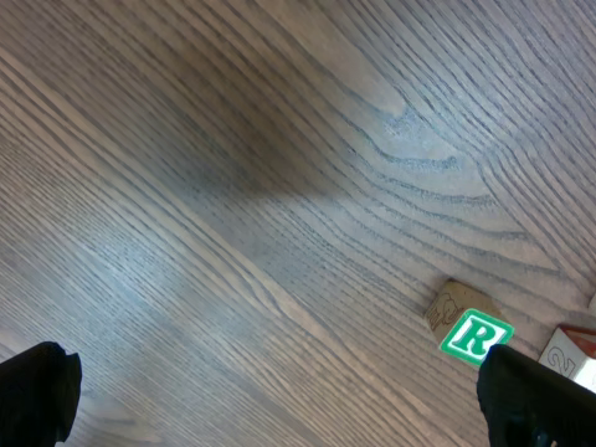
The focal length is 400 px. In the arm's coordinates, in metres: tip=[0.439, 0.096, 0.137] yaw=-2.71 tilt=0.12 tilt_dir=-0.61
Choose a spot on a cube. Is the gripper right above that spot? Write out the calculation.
Cube: at (581, 354)
Where the gripper would land: (279, 197)
Offset right in the picture ≈ 0.171 m
Offset up in the picture ≈ -0.079 m
Picture right, in the arm's axes = (cos(yaw), sin(yaw)) = (cos(-2.71), sin(-2.71)) = (-0.908, -0.418)
Picture up, in the arm's axes = (-sin(yaw), cos(yaw)) = (0.418, -0.908)
Move = offset right · picture right + offset up · picture up = 0.171 · (-0.908, -0.418) + (-0.079) · (0.418, -0.908) = (-0.188, 0.000) m
Target = tip + move = (0.439, 0.096) + (-0.188, 0.000) = (0.251, 0.096) m
Distance to move = √((-0.188)² + 0.000²) = 0.188 m
Lined up (within 0.02 m)? 0.188 ≥ 0.02, so no
